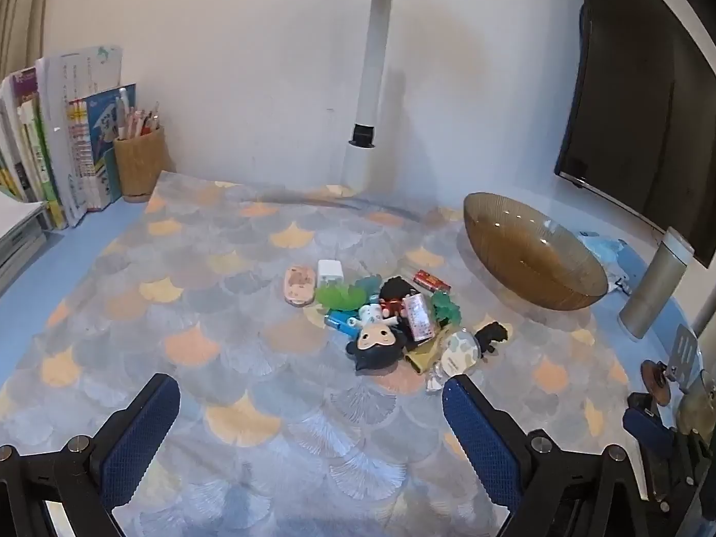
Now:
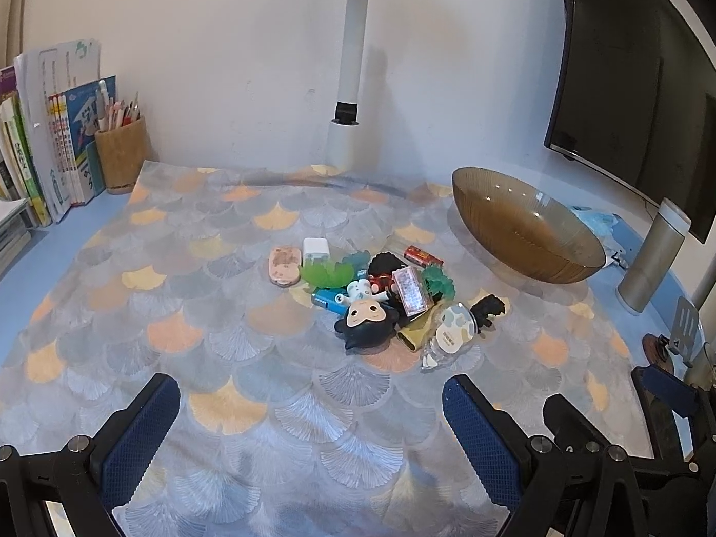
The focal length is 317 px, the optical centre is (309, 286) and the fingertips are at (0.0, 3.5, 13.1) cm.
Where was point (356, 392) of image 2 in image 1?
[365, 410]
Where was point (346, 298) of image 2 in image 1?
[358, 321]
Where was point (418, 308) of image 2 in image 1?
[426, 334]
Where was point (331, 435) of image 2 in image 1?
[340, 450]
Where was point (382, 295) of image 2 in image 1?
[392, 319]
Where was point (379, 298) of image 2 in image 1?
[389, 323]
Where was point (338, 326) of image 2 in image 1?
[350, 348]
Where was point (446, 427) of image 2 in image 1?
[448, 443]
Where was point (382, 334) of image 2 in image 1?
[391, 356]
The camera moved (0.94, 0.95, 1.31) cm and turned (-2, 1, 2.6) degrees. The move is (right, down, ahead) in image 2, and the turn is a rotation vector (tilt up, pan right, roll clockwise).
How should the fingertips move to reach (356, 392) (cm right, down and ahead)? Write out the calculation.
Match in image 1: (365, 410)
Lens distortion: small
With the camera's turn undone = (365, 410) rotated by (2, -1, -2.6) degrees = (364, 395)
Disparity in x = 364 - 356 = 8 px, too small to triangulate
Depth by eye ≈ 23.3 cm
Right of the camera ≈ 3.7 cm
Down from the camera ≈ 8.2 cm
From the fingertips = (right, down, depth) - fingertips = (3.7, 8.2, 23.3) - (0.0, 3.5, 13.1) = (3.7, 4.7, 10.2) cm
Would closing now pinch that exact spot? no
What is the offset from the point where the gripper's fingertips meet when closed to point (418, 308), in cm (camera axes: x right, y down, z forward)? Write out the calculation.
Match in image 1: (426, 334)
Lens distortion: small
With the camera's turn undone = (426, 334) rotated by (2, -1, -2.6) degrees = (421, 317)
Disparity in y = 317 - 308 = 9 px, too small to triangulate
Depth by eye ≈ 25.2 cm
Right of the camera ≈ 9.1 cm
Down from the camera ≈ 1.8 cm
From the fingertips = (right, down, depth) - fingertips = (9.1, 1.8, 25.2) - (0.0, 3.5, 13.1) = (9.1, -1.7, 12.1) cm
Would closing now pinch that exact spot? no
